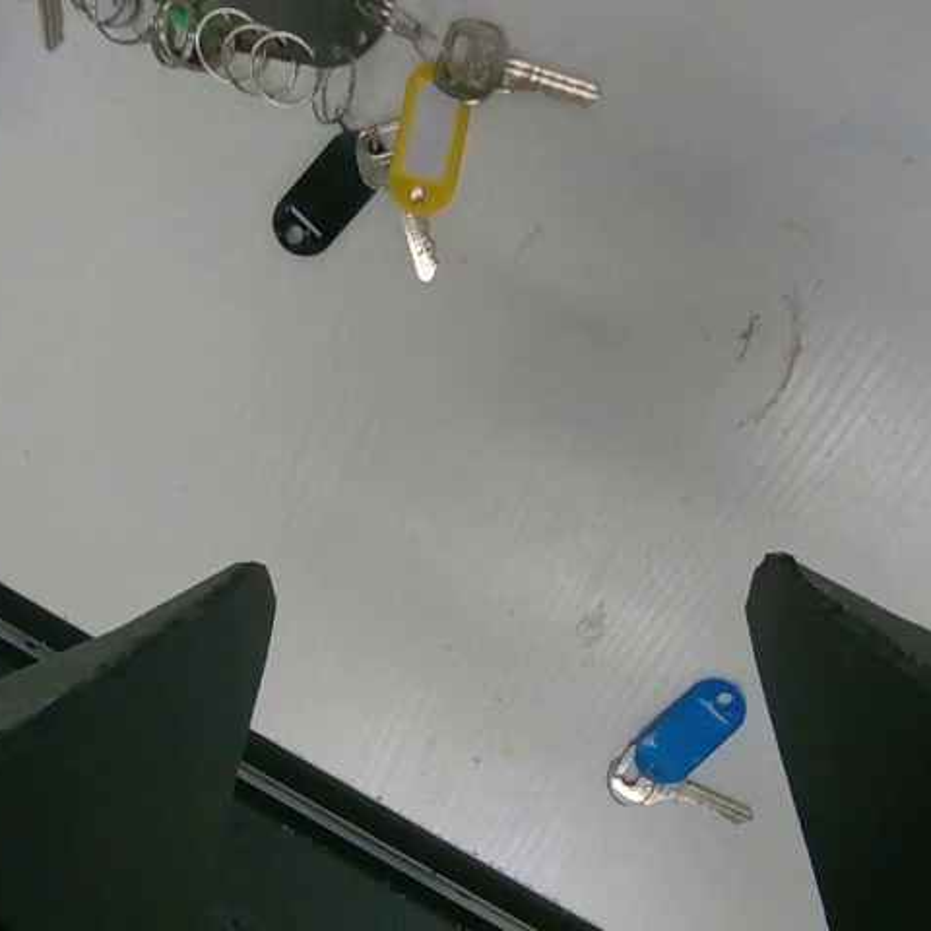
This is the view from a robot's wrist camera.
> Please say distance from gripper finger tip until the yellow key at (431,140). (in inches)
The yellow key at (431,140) is 7.3 in away.
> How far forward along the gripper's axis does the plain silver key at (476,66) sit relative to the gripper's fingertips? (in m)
Around 0.192 m forward.
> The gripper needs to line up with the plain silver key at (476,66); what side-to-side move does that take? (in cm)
Maybe 1.2 cm to the left.
